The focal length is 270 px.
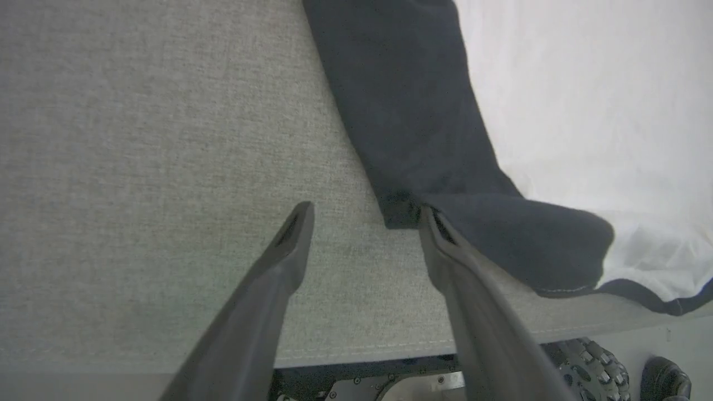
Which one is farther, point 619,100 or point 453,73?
point 619,100

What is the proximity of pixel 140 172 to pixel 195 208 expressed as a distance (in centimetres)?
2.6

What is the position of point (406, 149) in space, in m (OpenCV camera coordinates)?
(0.026, -0.020, 0.136)

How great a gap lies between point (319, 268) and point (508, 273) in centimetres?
11.2

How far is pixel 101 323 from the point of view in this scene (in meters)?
0.107

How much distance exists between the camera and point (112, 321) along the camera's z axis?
0.354 ft

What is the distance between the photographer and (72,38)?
0.107 m

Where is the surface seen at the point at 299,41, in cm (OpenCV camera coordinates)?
(-2.5, -6.9, 12.6)

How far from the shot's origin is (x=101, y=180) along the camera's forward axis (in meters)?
0.108

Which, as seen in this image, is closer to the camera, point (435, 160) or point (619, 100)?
point (435, 160)

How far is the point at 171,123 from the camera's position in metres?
0.114

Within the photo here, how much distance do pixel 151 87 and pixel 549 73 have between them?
0.207 meters

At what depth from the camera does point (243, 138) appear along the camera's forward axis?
0.120 meters

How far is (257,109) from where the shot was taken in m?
0.122

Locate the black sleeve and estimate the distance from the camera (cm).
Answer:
[401, 111], 13.8 cm

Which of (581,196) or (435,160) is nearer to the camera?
(435,160)

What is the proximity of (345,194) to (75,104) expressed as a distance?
0.385 feet

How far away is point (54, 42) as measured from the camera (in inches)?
4.14
